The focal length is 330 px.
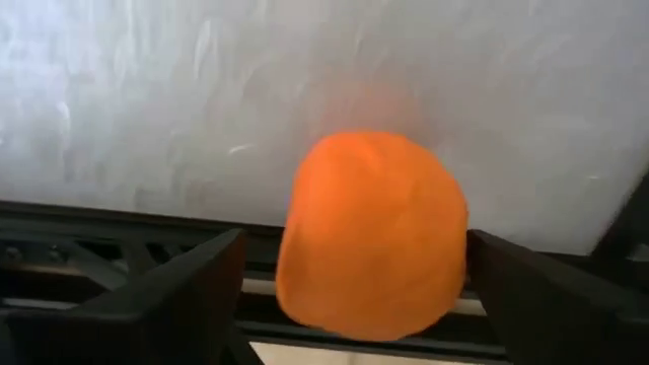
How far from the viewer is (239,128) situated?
14.7 cm

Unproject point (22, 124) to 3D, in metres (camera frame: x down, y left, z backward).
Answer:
(-0.027, 0.133, -0.142)

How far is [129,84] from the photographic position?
136 mm

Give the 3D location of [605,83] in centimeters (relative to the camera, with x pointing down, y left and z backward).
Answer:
(-4.5, -12.2, -14.2)

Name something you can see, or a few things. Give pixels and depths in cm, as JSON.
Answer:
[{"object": "orange", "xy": [374, 235], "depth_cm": 9.6}]

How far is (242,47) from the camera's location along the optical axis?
131 mm

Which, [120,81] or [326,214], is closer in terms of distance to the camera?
[326,214]

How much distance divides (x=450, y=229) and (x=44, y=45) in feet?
0.544

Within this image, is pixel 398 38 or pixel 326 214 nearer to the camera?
pixel 326 214

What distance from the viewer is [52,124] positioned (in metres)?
0.142

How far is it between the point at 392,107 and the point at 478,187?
62 millimetres

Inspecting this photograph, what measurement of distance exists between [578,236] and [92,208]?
252mm

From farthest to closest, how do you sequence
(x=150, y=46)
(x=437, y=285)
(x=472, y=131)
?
(x=472, y=131)
(x=150, y=46)
(x=437, y=285)

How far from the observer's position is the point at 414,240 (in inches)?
3.76

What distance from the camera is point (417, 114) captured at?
0.147 m

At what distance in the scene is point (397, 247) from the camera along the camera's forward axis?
3.75 inches

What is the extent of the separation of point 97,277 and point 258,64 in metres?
0.130

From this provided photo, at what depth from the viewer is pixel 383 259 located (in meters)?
0.096
